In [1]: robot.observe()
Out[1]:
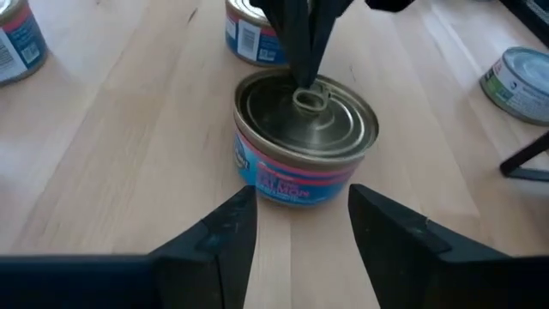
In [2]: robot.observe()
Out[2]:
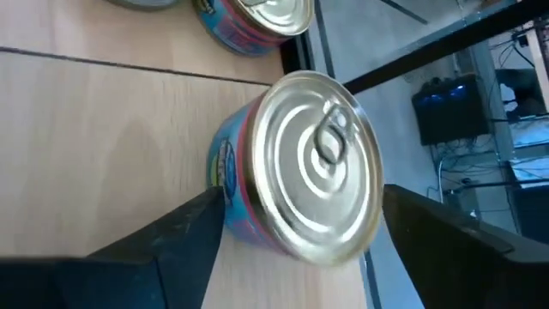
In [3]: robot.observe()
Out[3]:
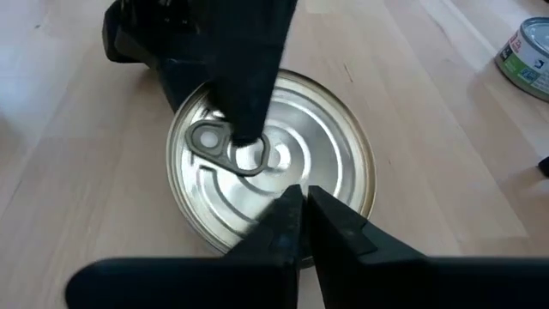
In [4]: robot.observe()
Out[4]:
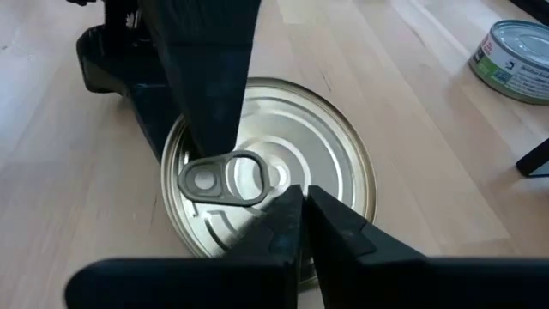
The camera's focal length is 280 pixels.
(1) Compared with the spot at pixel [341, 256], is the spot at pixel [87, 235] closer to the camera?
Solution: no
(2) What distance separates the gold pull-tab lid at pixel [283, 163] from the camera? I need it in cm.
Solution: 11.7 cm
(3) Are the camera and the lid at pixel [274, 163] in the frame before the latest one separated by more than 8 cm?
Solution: yes
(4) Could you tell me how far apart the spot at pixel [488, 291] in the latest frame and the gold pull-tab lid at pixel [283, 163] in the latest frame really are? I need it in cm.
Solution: 8.5 cm
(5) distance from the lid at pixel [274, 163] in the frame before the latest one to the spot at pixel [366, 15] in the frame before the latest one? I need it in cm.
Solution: 20.5 cm
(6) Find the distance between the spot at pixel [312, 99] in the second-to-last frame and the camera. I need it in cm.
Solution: 13.0 cm
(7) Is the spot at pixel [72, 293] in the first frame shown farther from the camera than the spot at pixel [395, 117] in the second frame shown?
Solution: no
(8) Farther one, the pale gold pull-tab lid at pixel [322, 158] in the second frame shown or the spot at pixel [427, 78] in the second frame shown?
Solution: the spot at pixel [427, 78] in the second frame shown
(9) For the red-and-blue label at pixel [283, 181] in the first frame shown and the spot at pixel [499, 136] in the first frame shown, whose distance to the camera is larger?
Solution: the spot at pixel [499, 136] in the first frame shown
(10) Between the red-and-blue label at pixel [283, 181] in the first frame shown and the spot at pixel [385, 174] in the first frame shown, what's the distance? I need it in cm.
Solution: 9.9 cm
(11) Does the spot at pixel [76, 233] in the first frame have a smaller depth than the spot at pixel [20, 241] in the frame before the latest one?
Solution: no
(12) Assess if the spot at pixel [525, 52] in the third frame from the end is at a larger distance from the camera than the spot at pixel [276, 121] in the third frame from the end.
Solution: yes
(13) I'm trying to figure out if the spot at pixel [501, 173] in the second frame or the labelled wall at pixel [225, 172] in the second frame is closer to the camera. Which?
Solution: the labelled wall at pixel [225, 172] in the second frame
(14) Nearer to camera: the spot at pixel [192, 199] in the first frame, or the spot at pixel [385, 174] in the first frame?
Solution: the spot at pixel [192, 199] in the first frame
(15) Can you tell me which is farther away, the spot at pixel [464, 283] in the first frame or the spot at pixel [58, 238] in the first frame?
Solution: the spot at pixel [58, 238] in the first frame
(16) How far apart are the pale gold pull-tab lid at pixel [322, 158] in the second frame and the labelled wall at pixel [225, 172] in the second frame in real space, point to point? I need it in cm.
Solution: 4.1 cm
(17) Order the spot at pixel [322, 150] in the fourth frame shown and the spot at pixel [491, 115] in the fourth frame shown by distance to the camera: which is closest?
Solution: the spot at pixel [322, 150] in the fourth frame shown
